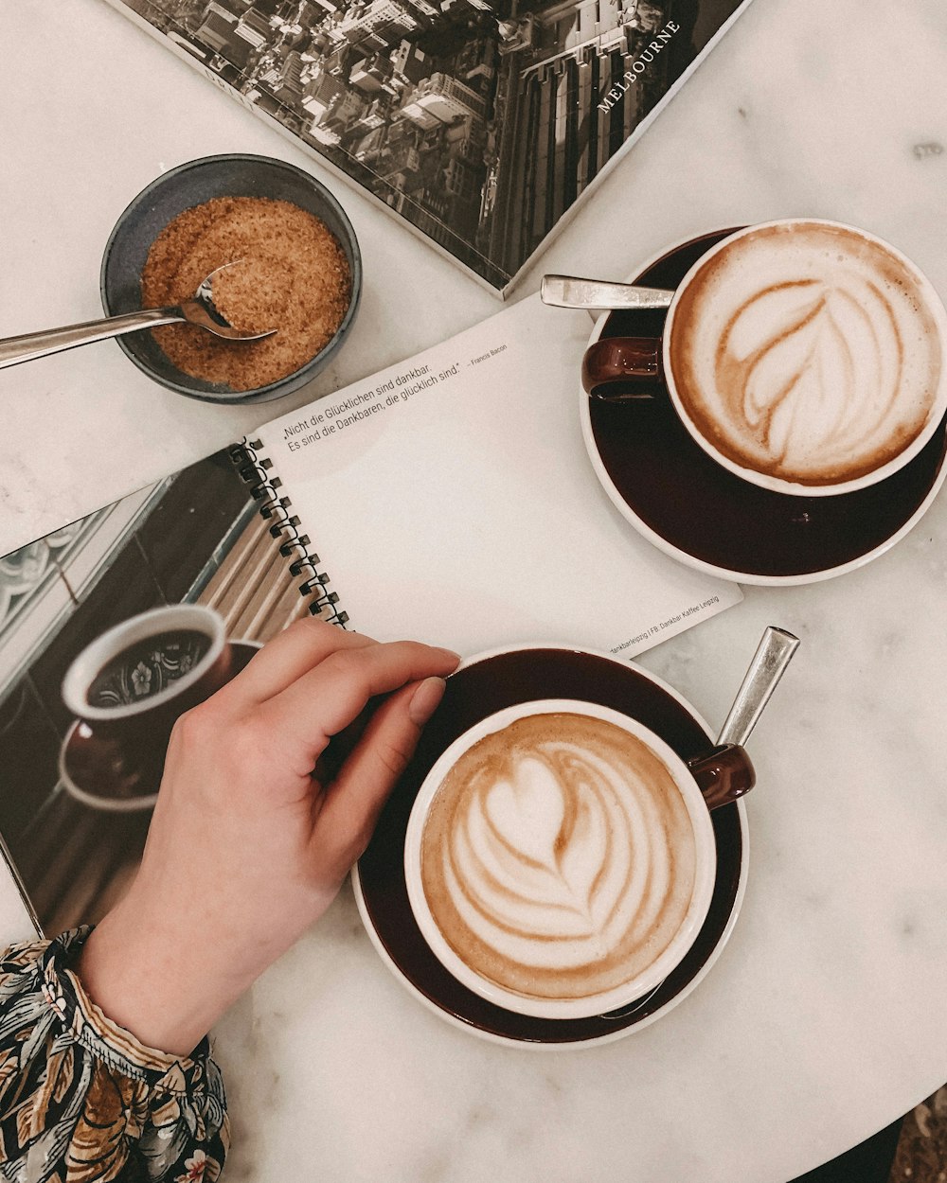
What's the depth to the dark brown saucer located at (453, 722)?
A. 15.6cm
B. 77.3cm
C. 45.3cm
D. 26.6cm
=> C. 45.3cm
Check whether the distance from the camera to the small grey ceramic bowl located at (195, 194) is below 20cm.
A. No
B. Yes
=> A. No
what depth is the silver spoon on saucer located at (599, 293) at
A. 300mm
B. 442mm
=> B. 442mm
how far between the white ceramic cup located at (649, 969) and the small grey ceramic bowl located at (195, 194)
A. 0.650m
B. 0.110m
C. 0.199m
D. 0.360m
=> D. 0.360m
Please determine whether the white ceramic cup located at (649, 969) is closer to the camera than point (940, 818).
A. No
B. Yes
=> B. Yes
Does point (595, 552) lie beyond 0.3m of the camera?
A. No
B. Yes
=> B. Yes
